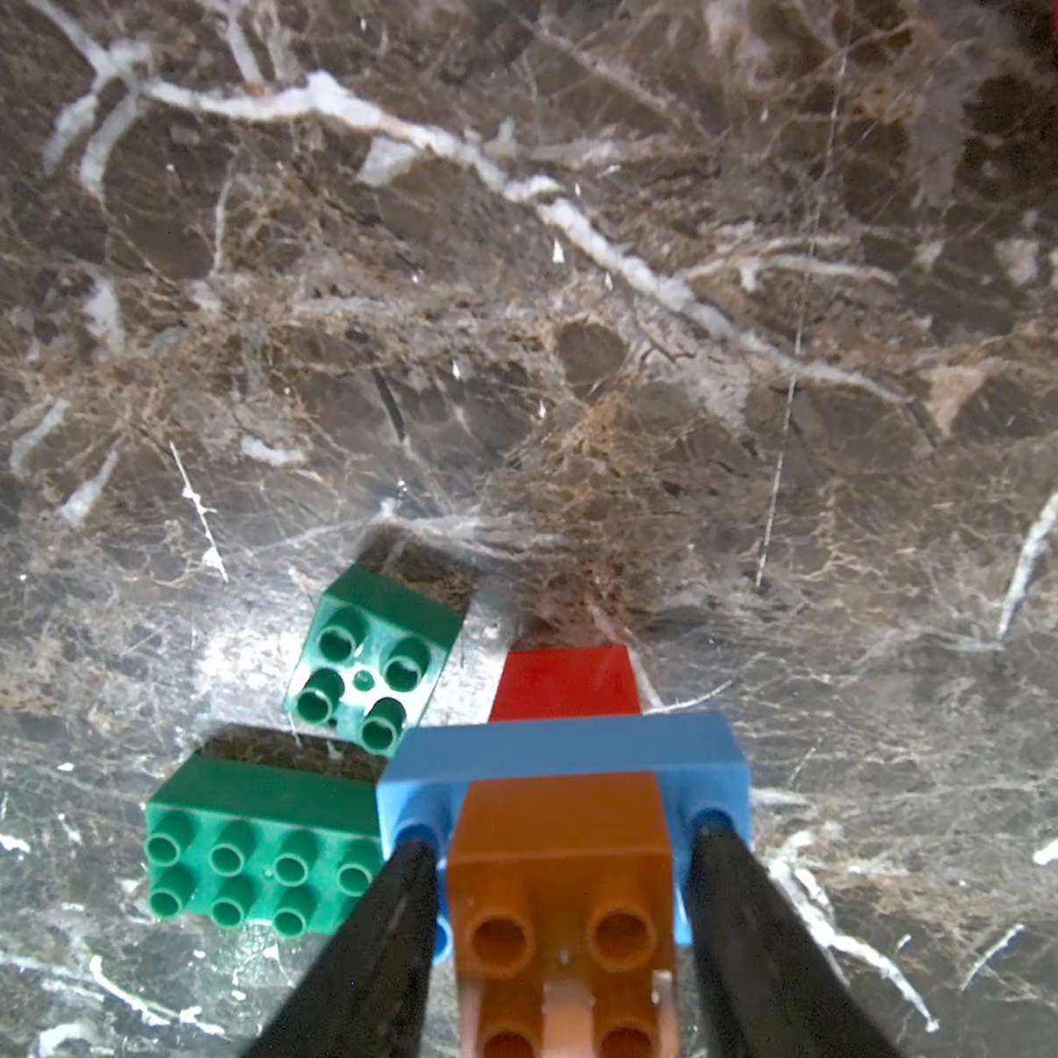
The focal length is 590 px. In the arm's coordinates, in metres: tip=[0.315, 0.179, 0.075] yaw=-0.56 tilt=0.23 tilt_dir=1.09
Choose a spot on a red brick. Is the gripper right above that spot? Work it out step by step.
Red brick: pixel (565, 682)
Where the gripper would land: (571, 864)
Offset right in the image ≈ -0.002 m
Offset up in the image ≈ 0.003 m
Image right, in the arm's axes = (cos(yaw), sin(yaw)) = (cos(-0.56), sin(-0.56)) = (0.847, -0.531)
Image up, in the arm's axes = (-sin(yaw), cos(yaw)) = (0.531, 0.847)
Move = offset right * image right + offset up * image up = -0.002 * (0.847, -0.531) + 0.003 * (0.531, 0.847) = (0.000, 0.004) m
Target = tip + move = (0.315, 0.179) + (0.000, 0.004) = (0.315, 0.183) m
Distance to move = sqrt(0.000^2 + 0.004^2) = 0.004 m
Lined up (within 0.02 m)? 0.004 < 0.02, so yes
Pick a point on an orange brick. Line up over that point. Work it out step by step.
Orange brick: pixel (562, 853)
Where the gripper would land: (571, 864)
Offset right in the image ≈ -0.001 m
Offset up in the image ≈ 0.009 m
Image right, in the arm's axes = (cos(yaw), sin(yaw)) = (cos(-0.56), sin(-0.56)) = (0.847, -0.531)
Image up, in the arm's axes = (-sin(yaw), cos(yaw)) = (0.531, 0.847)
Move = offset right * image right + offset up * image up = -0.001 * (0.847, -0.531) + 0.009 * (0.531, 0.847) = (0.004, 0.008) m
Target = tip + move = (0.315, 0.179) + (0.004, 0.008) = (0.319, 0.187) m
Distance to move = sqrt(0.004^2 + 0.008^2) = 0.009 m
Lined up to begin with (within 0.02 m)? 0.009 < 0.02, so yes
